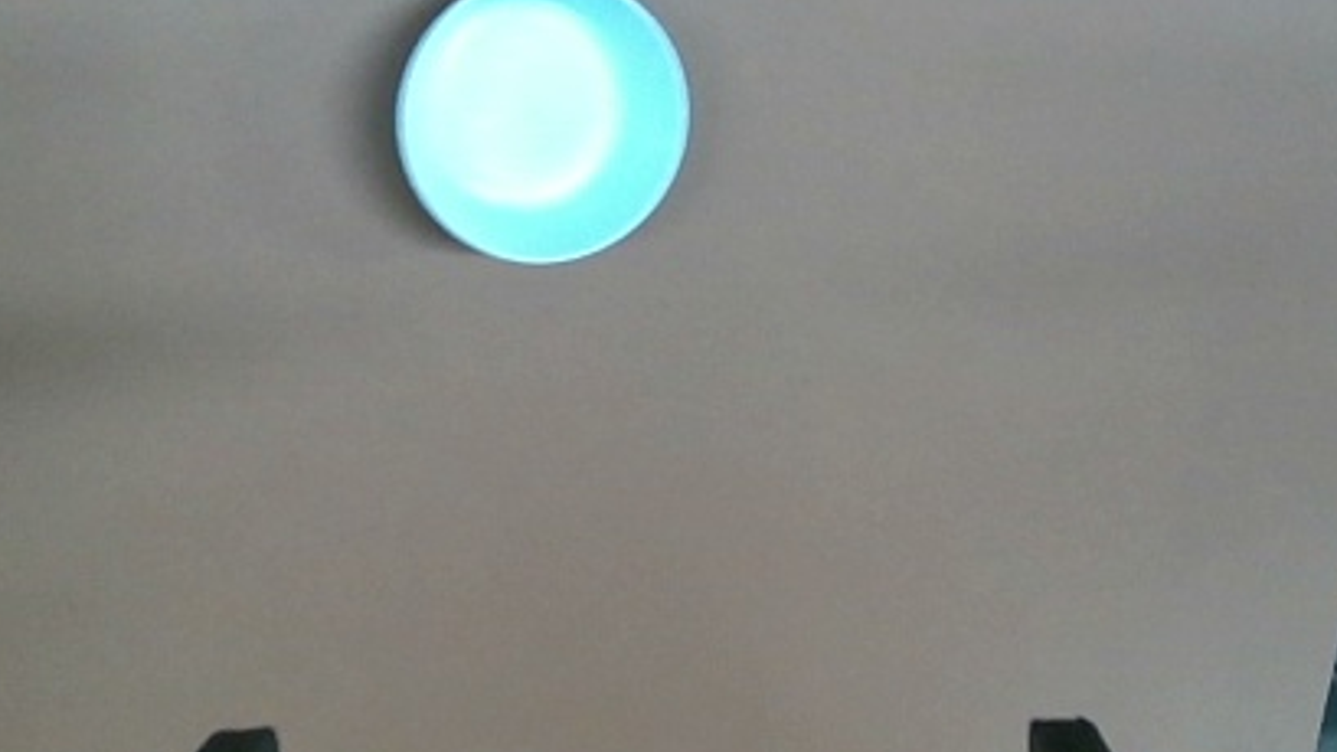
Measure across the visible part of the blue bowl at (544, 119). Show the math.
Real size ≈ 12.2 cm
Edges: (393, 117), (688, 117)
Size in pixels = 688 - 393 = 295 px
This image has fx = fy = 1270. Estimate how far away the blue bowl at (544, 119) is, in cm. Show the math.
Depth = focal length × real size / size in pixels = 1270 × 12.2 / 295 = 52.5 cm
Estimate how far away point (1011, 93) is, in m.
0.653
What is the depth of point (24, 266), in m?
0.490
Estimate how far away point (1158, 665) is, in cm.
82.4
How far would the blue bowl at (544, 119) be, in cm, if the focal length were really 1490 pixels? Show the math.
Depth = focal length × real size / size in pixels = 1490 × 12.2 / 295 = 61.6 cm
